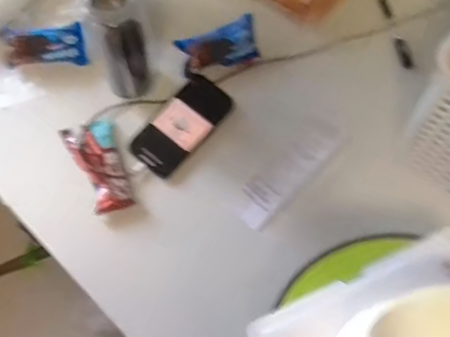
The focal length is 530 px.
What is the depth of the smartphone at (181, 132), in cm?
71.5
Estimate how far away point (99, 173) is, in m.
0.685
